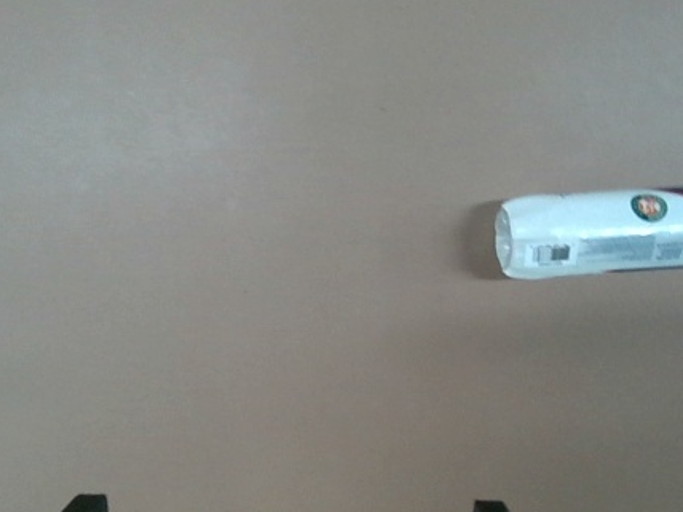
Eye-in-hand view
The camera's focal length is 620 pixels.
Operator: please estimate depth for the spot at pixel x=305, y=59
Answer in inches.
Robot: Roughly 22.9 in from the viewpoint.
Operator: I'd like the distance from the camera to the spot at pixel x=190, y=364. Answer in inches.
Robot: Its depth is about 24.3 in.
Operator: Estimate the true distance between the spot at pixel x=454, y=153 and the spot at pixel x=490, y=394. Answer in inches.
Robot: My estimate is 9.6 in.
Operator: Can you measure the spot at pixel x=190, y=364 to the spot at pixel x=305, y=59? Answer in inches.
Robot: approx 12.4 in
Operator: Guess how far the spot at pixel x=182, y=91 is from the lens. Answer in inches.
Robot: About 23.0 in.
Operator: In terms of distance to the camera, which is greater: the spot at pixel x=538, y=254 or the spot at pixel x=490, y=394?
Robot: Farther: the spot at pixel x=490, y=394
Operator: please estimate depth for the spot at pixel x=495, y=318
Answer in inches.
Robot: Around 24.2 in.
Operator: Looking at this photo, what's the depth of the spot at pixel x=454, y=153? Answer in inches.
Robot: The spot at pixel x=454, y=153 sits about 23.4 in away.
